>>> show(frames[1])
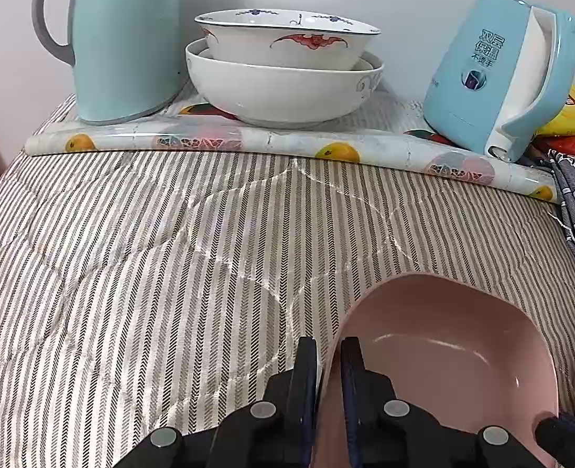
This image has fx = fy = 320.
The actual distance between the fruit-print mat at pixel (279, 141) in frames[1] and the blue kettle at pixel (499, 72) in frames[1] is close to 23.8 cm.
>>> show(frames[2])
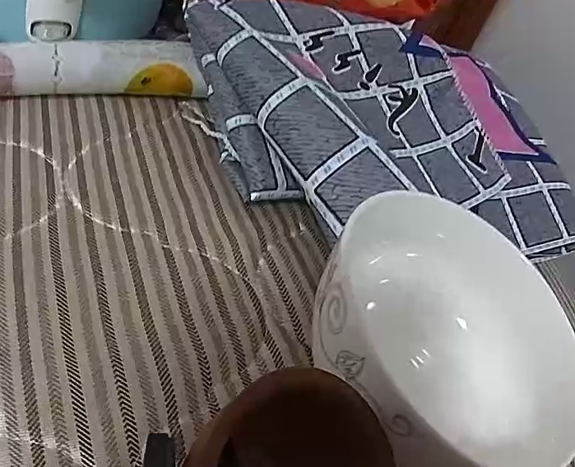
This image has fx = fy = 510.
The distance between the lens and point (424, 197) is 20.9 cm.
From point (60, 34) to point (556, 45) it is 47.8 cm.
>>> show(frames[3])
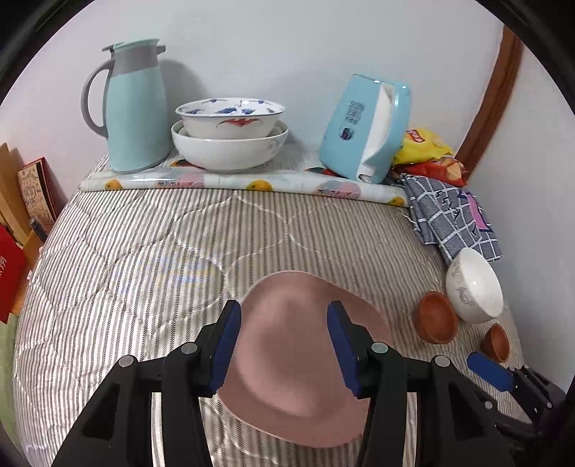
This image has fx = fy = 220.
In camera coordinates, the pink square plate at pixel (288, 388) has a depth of 16.2 cm.
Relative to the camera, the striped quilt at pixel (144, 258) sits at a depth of 22.7 cm.
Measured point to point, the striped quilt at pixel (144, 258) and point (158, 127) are 23.6 cm apart.
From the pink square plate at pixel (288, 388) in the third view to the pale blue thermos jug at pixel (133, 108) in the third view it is 42.3 cm.
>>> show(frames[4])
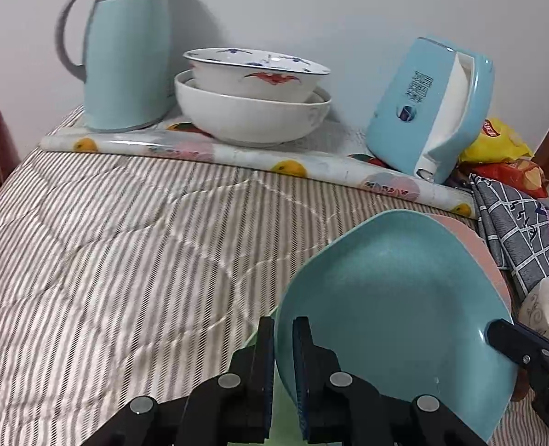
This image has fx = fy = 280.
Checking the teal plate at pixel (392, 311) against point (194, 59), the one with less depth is the teal plate at pixel (392, 311).
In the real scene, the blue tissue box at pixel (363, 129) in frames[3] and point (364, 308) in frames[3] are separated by 28.4 cm, point to point.
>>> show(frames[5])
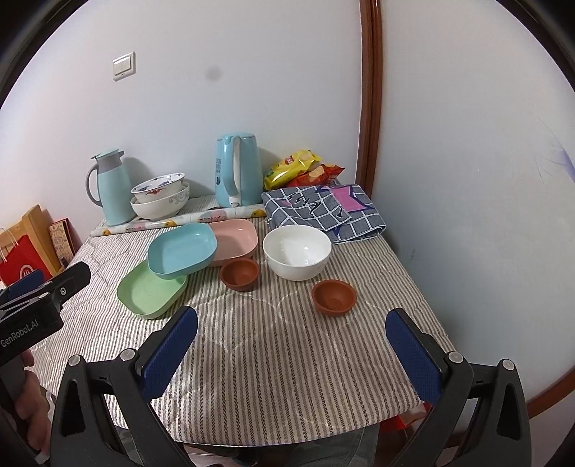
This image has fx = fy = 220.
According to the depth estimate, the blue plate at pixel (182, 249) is 41.7 cm from the camera.
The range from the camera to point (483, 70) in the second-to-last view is 21.6 cm.
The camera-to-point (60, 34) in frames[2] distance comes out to 25.4 cm.
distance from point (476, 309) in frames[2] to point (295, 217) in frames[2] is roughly 10.2 cm
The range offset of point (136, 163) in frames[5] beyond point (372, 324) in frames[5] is 26.9 cm.
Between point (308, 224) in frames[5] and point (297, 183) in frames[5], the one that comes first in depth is point (308, 224) in frames[5].
